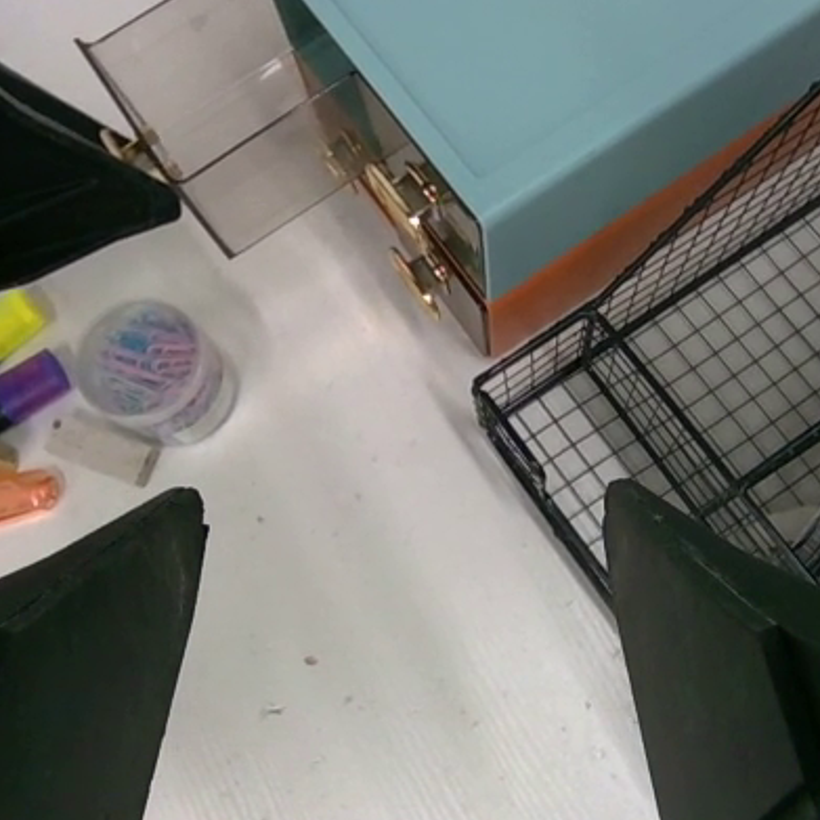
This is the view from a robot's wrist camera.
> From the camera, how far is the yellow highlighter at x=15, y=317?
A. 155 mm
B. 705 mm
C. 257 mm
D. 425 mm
D
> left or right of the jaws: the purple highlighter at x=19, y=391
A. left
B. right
A
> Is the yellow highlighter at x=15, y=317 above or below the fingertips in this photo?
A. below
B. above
B
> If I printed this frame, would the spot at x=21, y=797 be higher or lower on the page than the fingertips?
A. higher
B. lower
B
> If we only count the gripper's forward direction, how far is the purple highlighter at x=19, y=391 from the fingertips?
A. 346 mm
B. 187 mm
B
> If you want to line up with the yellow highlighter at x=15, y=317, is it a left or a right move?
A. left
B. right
A
